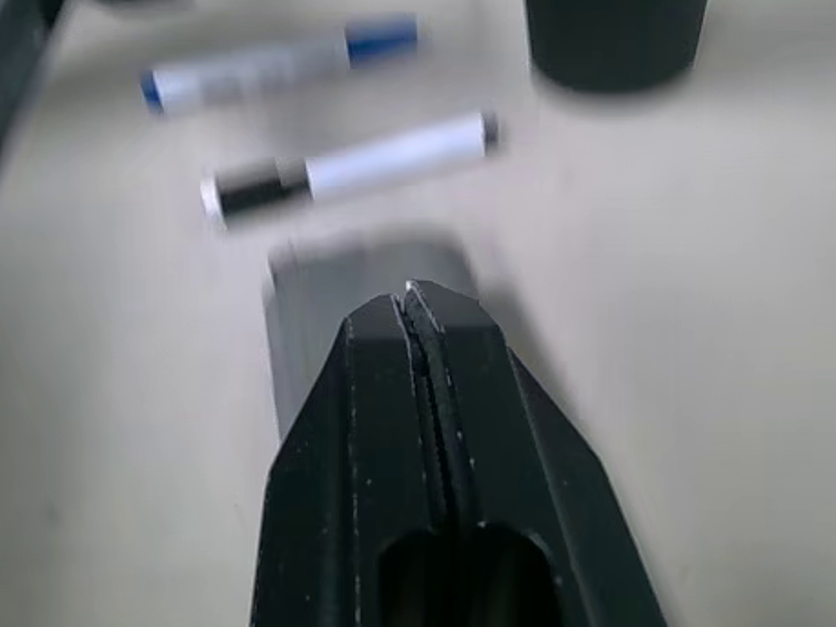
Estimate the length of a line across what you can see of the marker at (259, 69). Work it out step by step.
Physical size: about 13.1 cm
Opposite edges: (144, 95), (418, 34)
Apparent size = sqrt((418 - 144)^2 + (95 - 34)^2) = 281 px
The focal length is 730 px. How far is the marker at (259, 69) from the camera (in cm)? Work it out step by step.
Depth = focal length * physical size / apparent size = 730 * 13.1 / 281 = 34.0 cm
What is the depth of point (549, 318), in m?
0.206
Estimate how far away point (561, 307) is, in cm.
20.8
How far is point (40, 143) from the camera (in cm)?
34.7
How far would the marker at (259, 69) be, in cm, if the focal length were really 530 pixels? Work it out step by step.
Depth = focal length * physical size / apparent size = 530 * 13.1 / 281 = 24.7 cm
